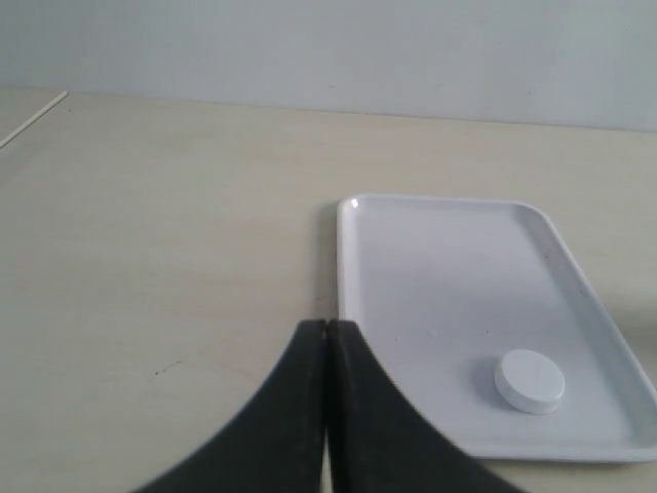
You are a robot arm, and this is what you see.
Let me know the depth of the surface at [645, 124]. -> 684 millimeters
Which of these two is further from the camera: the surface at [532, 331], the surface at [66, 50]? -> the surface at [66, 50]
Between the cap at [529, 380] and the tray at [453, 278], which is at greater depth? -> the tray
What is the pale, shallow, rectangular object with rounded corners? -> A tray
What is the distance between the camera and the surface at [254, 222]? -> 467 millimeters
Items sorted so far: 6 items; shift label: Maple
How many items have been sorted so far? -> 6 items
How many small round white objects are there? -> There is one small round white object.
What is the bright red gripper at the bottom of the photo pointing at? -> The gripper isn't red; it's black.
